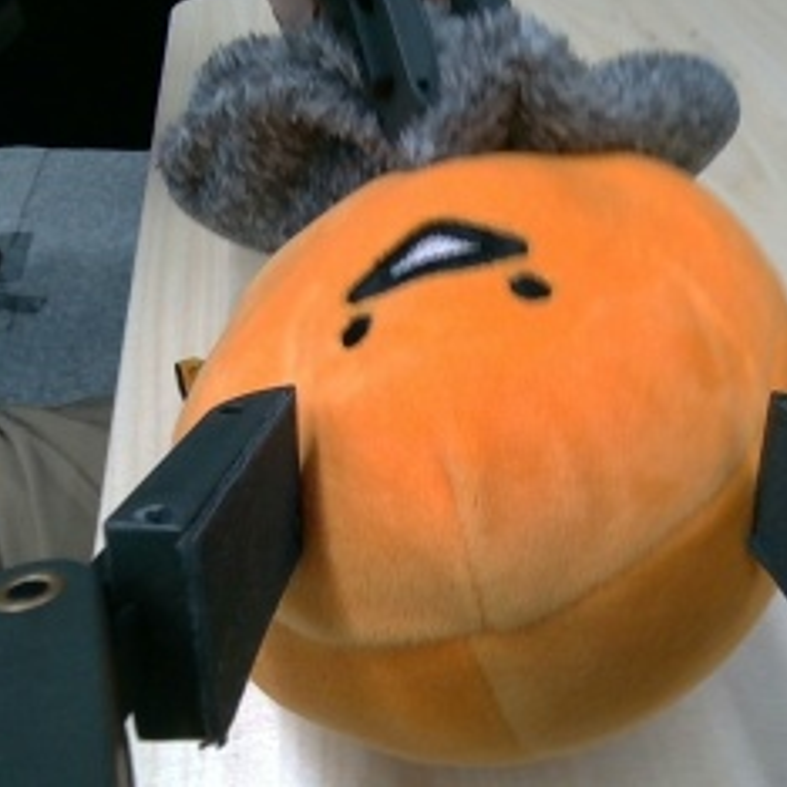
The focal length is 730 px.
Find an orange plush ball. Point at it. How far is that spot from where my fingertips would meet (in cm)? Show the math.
Where the fingertips would meet: at (514, 426), depth: about 11.2 cm
Orange plush ball: at (519, 321), depth: about 11.2 cm
Ahead = object depth - fingertip depth = 11.2 - 11.2 = 0.0 cm
Right of the fingertips: about 0.1 cm
Down from the fingertips: about -1.6 cm
Straight-line distance = sqrt(ahead^2 + right^2 + down^2) = sqrt(0.0^2 + 0.1^2 + (-1.6)^2) = 1.6 cm
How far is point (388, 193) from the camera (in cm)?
13.3
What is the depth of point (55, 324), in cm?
120.4
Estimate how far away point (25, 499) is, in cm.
29.1
